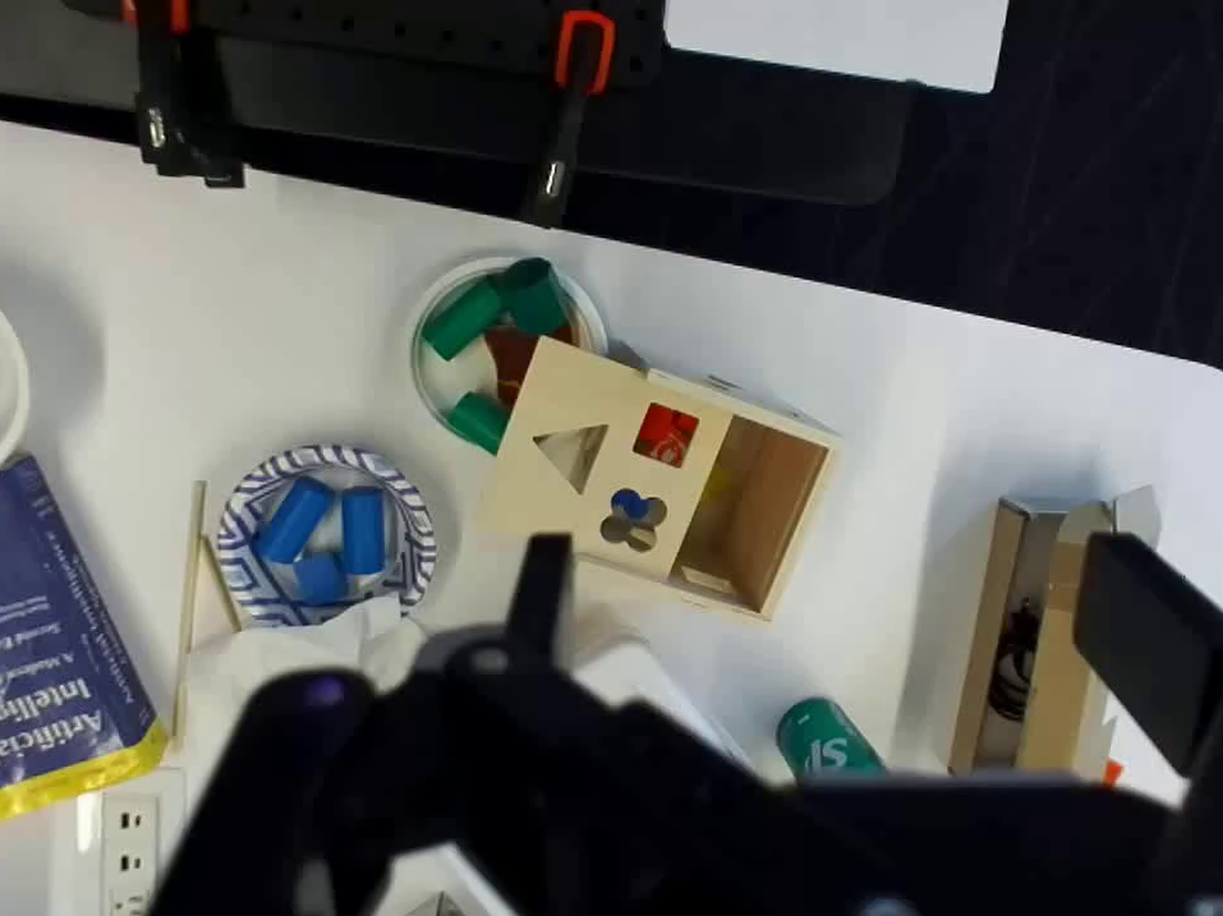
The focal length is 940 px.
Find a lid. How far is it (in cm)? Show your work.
Pixel: (617, 472)
Endpoints: (509, 428), (699, 499)
Size in pixels = √((699 − 509)² + (499 − 428)²) = 203 px
Real size ≈ 14.2 cm
Distance = focal length × real size / size in pixels = 940 × 14.2 / 203 = 65.8 cm
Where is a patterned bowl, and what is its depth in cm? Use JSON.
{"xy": [418, 511], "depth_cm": 68.4}
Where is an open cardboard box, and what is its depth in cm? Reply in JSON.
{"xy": [979, 640], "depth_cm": 83.0}
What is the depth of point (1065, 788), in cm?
9.7
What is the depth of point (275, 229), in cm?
64.0
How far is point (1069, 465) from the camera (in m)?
0.806
